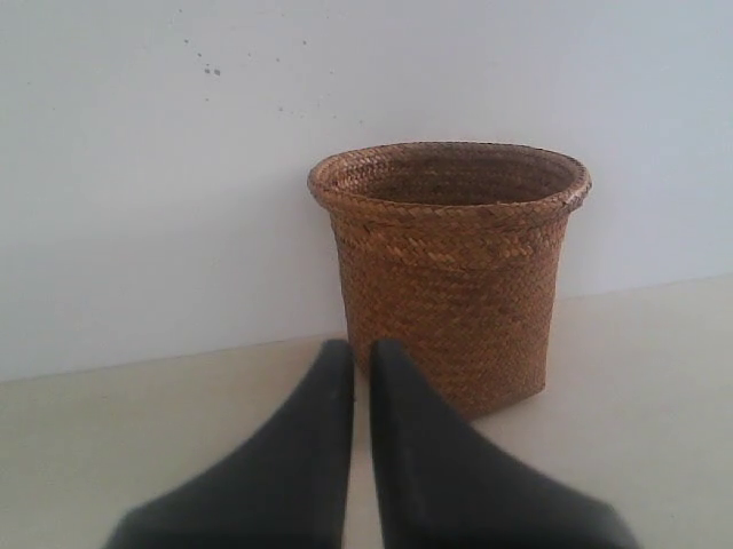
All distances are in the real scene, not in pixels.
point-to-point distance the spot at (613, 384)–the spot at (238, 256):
42.5 cm
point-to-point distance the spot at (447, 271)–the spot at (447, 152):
23.2 cm
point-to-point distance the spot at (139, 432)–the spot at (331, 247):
27.5 cm
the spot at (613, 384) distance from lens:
59.7 cm
